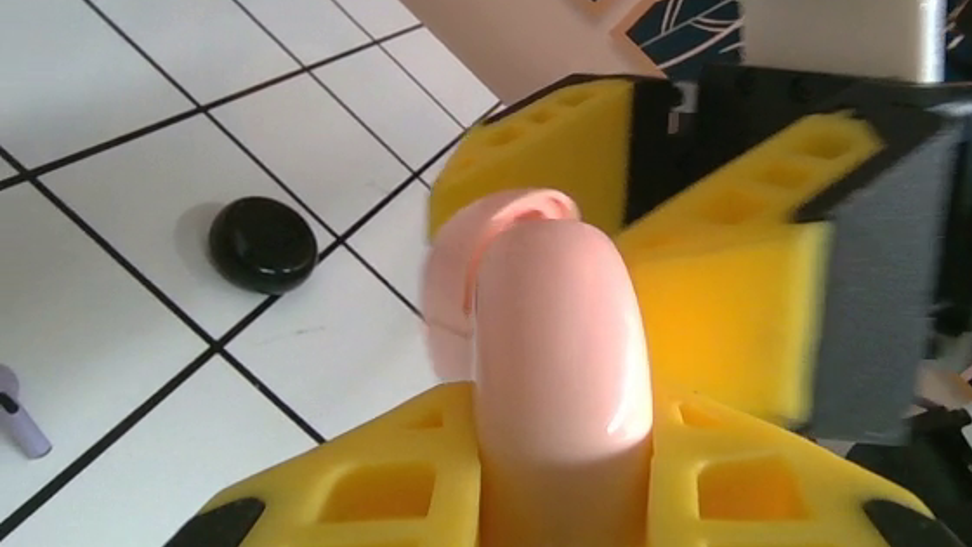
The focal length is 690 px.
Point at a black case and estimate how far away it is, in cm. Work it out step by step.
Pixel: (262, 243)
Endpoints: (223, 208), (300, 284)
Span in the image = sqrt((300 - 223)^2 + (284 - 208)^2) = 108 px
Real span ≈ 4.8 cm
Distance from the camera = focal length * real span / span in the image = 690 * 4.8 / 108 = 30.7 cm
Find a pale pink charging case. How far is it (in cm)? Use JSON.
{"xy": [547, 360], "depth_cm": 7.2}
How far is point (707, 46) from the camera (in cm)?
65.1
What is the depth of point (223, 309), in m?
0.291
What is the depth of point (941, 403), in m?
0.691
